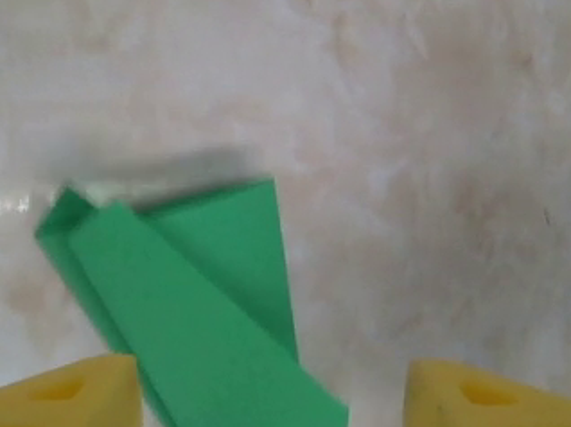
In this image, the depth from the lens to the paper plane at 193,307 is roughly 20.1 centimeters.
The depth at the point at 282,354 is 21.1 centimeters.
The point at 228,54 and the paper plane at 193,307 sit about 8.7 centimeters from each other.
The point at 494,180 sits 34.0 centimeters from the camera.
